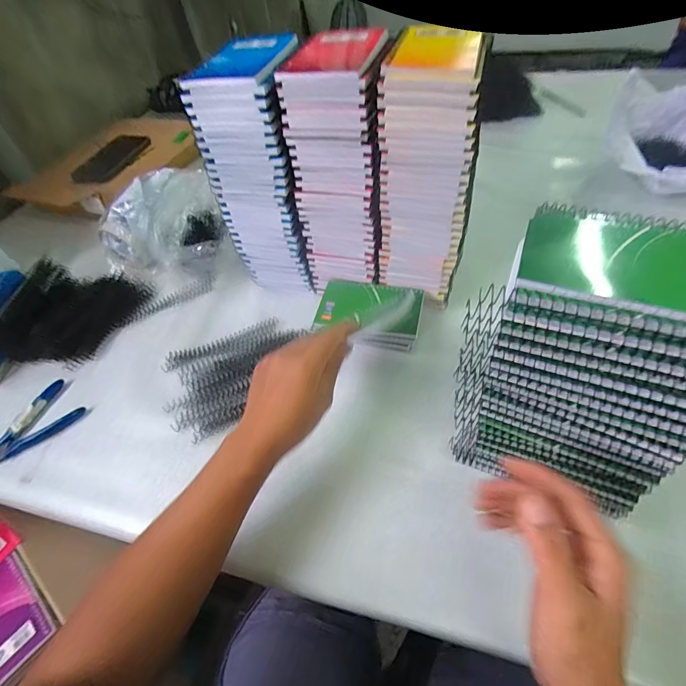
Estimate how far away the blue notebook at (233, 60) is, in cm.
41.2
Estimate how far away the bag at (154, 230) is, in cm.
62.5
